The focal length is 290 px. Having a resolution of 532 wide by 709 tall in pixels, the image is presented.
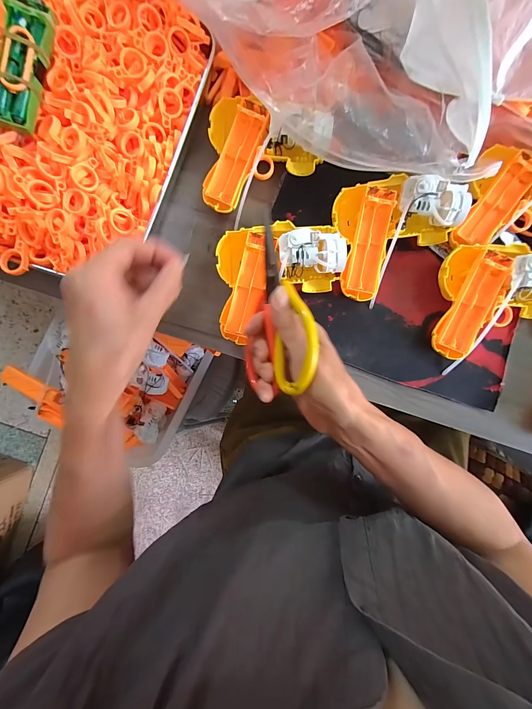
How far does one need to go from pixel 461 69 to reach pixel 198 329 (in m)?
0.335

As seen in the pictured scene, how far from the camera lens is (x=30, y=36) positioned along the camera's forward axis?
255 millimetres

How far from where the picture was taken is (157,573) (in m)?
0.210

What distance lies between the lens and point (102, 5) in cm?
29.1

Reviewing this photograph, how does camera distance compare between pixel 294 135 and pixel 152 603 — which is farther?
pixel 294 135

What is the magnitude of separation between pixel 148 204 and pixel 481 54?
309 millimetres

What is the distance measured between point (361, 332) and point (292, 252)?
0.119 m

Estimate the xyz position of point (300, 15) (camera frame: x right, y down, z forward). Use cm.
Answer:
(3.1, -30.3, 26.0)

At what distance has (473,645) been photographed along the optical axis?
0.177 metres

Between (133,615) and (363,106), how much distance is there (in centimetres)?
44.7

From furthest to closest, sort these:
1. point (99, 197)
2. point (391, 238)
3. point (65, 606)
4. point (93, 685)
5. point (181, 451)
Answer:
point (181, 451), point (391, 238), point (99, 197), point (65, 606), point (93, 685)

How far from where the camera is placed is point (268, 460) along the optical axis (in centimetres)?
39.0

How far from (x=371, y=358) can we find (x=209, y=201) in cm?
25.8

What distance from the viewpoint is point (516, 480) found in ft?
1.837

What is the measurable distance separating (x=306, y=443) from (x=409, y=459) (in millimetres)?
171

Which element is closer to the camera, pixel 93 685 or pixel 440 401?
pixel 93 685

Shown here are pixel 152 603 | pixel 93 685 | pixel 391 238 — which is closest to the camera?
pixel 93 685

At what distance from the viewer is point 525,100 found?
0.283 metres

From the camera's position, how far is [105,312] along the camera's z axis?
0.200 m

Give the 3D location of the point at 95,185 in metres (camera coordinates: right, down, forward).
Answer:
(-0.169, -0.168, 0.289)

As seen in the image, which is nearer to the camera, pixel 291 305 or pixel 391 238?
pixel 291 305

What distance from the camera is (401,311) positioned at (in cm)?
34.3

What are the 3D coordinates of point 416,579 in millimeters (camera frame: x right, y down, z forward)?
(112, 167, 216)
